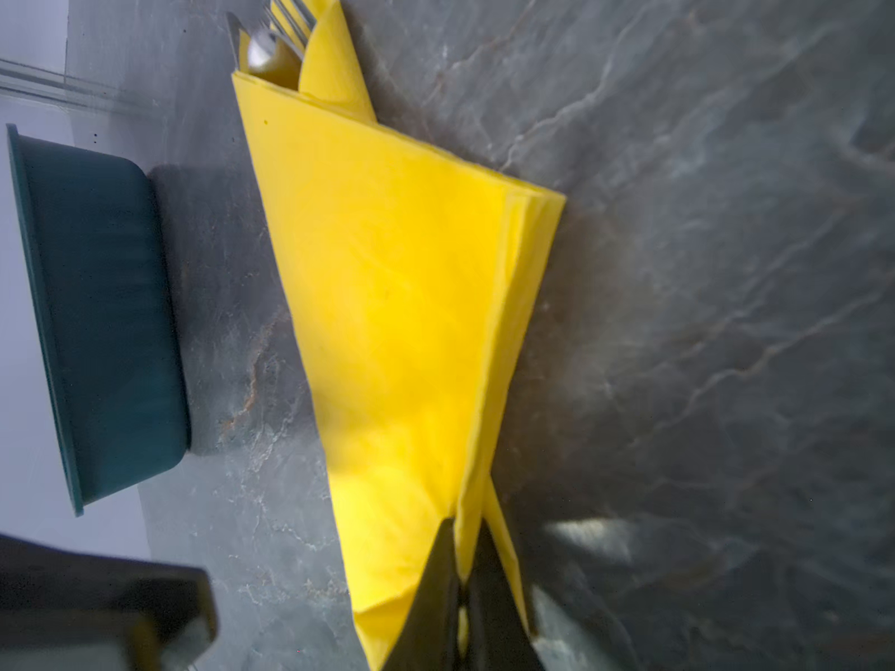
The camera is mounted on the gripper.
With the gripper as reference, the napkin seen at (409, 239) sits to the left.
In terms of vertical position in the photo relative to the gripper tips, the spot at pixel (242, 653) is further down.
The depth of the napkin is 0.094m.
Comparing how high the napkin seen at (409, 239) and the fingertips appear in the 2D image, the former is higher.
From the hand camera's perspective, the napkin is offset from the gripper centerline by 0.063m up.
